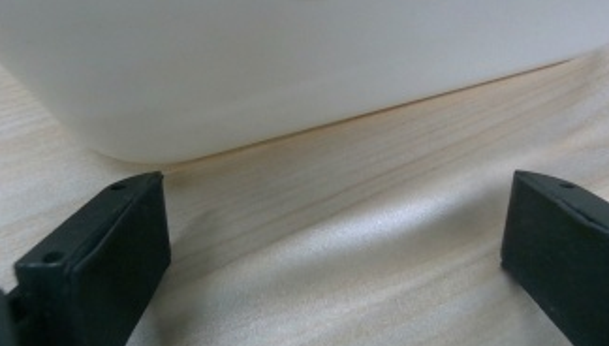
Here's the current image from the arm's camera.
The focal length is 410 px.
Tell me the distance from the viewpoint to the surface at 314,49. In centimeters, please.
roughly 9.7 centimeters
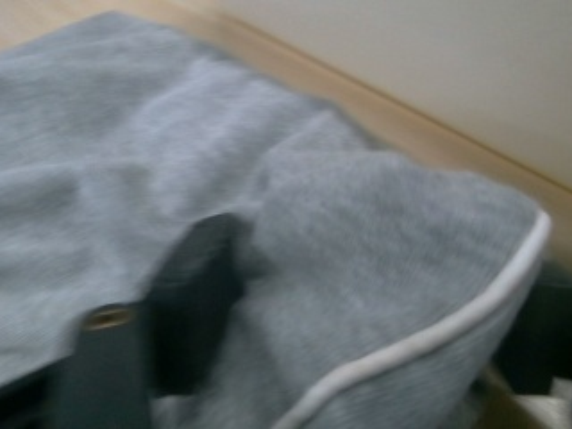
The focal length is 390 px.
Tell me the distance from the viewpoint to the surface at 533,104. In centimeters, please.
roughly 12.2 centimeters
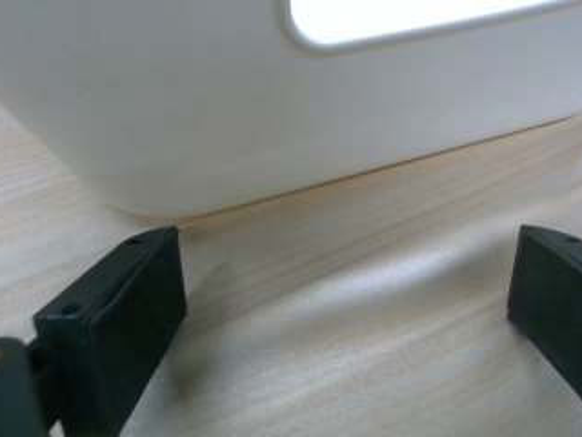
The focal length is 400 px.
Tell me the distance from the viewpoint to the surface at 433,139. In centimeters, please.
roughly 12.3 centimeters
